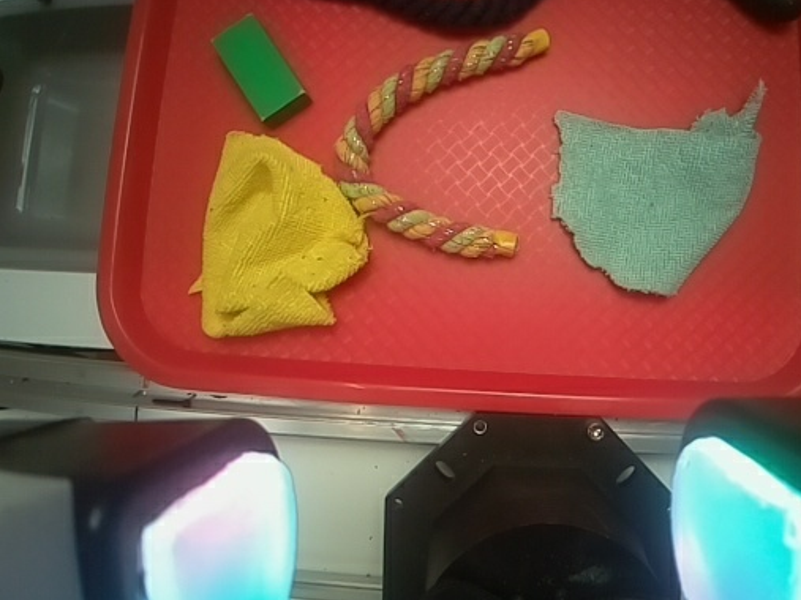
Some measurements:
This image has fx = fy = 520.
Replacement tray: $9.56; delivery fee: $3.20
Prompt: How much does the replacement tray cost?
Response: The replacement tray costs $9.56.

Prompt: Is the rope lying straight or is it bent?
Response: The rope is bent into a curve.

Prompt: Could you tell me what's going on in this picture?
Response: A robot's gripper is positioned by a red tray that holds a green block, a twisted multicoloured rope, a yellow cloth, a teal piece of fabric and some dark items at the far edge.

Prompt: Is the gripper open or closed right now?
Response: The gripper is open, with its two fingers far apart.

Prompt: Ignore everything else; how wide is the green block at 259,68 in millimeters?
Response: 31 mm

